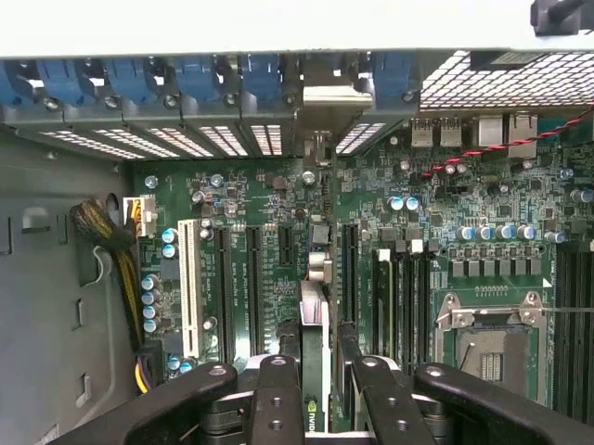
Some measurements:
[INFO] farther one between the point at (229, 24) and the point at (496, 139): The point at (496, 139).
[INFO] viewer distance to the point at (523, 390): 25cm.
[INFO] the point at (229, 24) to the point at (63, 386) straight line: 17cm.
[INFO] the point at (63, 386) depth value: 17cm.
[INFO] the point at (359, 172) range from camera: 24cm.
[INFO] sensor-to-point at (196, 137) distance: 16cm.
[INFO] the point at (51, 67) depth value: 11cm.
